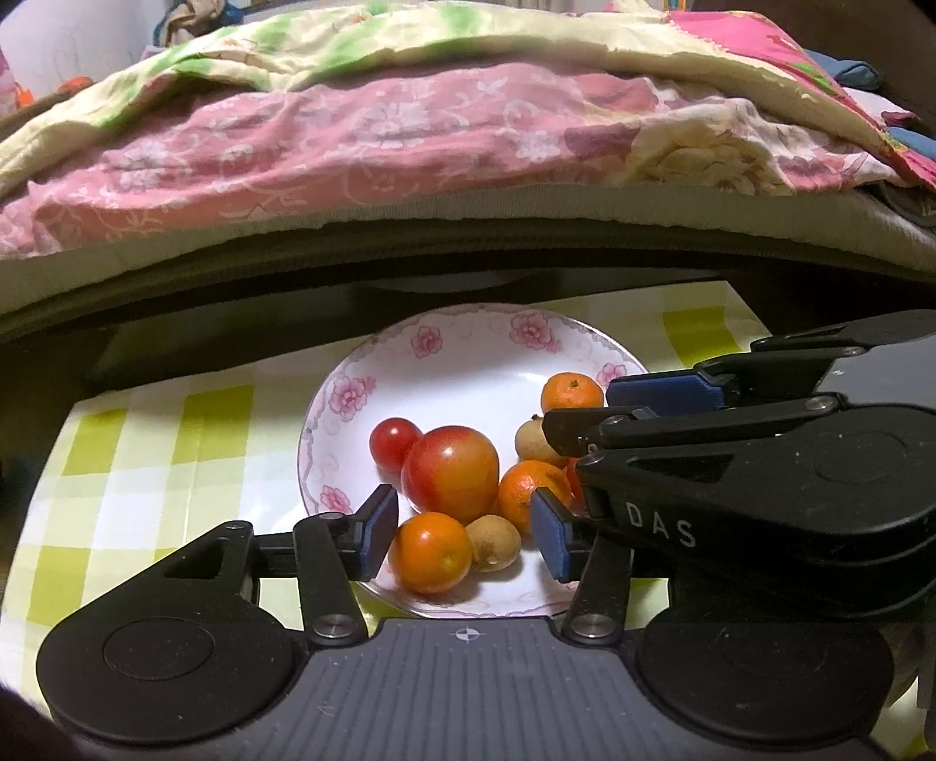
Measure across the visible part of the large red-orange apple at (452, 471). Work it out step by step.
Physical span ≈ 4.0 cm
Endpoints: (406, 456), (497, 486)
Apparent span = √((497 − 406)² + (486 − 456)²) = 96 px
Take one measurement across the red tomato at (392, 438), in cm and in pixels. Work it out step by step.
Physical span ≈ 2.6 cm
Endpoints: (377, 465), (405, 419)
Apparent span = √((405 − 377)² + (465 − 419)²) = 54 px
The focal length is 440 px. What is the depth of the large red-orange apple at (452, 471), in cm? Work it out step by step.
Distance = focal length × physical span ÷ apparent span = 440 × 4.0 ÷ 96 = 18.3 cm
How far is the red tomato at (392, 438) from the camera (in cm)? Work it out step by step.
Distance = focal length × physical span ÷ apparent span = 440 × 2.6 ÷ 54 = 21.2 cm
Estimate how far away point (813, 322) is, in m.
0.320
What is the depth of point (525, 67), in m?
0.208
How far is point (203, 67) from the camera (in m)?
0.180
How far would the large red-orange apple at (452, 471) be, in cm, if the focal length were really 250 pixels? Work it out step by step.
Distance = focal length × physical span ÷ apparent span = 250 × 4.0 ÷ 96 = 10.4 cm
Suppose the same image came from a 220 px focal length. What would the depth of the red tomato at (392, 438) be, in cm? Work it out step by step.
Distance = focal length × physical span ÷ apparent span = 220 × 2.6 ÷ 54 = 10.6 cm
